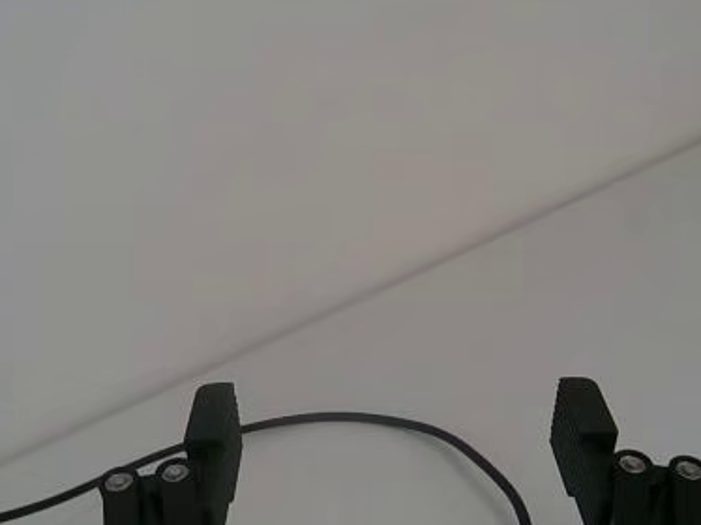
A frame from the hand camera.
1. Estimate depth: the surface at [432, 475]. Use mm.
351mm
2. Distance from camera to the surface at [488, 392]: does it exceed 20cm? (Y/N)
Y
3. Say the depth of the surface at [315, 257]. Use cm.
49.9cm
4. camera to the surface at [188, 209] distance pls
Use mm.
439mm
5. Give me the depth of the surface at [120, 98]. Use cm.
40.2cm
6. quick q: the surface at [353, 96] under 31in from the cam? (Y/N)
Y
